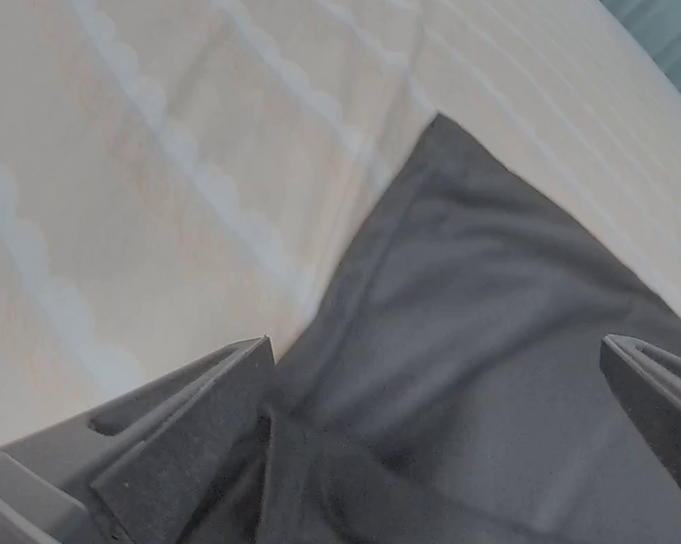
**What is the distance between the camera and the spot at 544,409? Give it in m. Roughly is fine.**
Looks like 0.17m.

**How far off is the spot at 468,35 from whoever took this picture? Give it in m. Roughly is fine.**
It's 0.27m away.

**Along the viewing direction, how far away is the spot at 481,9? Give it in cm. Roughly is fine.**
Around 31cm.

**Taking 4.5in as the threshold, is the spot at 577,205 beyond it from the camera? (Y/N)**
Y

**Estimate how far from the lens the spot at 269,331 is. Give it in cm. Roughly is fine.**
Estimated at 15cm.

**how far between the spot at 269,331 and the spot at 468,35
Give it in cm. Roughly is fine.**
I get 31cm.

